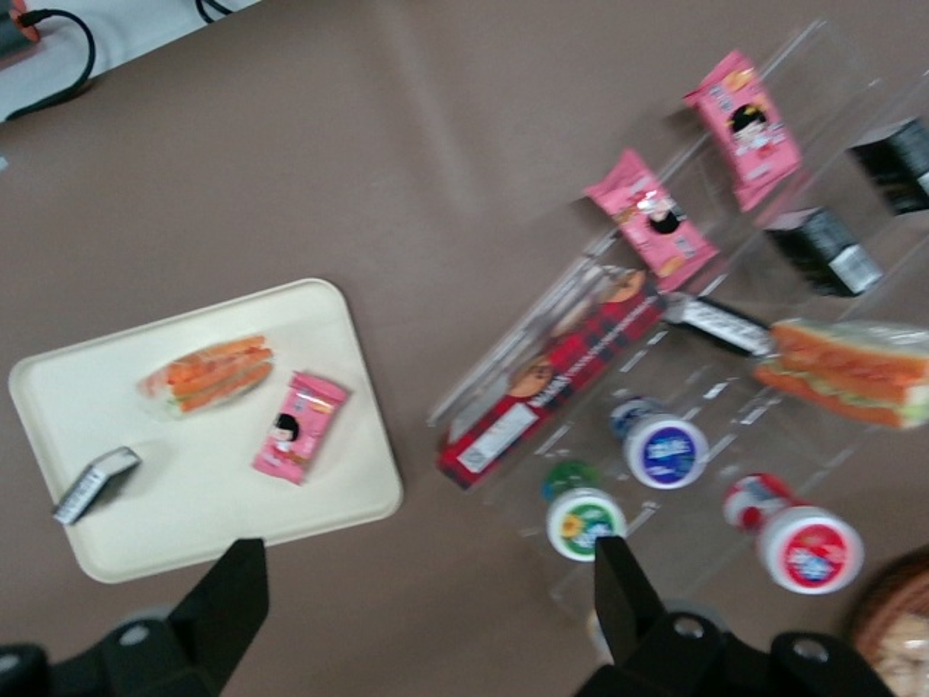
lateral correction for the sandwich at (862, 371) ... right
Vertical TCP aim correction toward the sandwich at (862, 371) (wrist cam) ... up
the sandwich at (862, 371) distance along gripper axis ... 193 millimetres
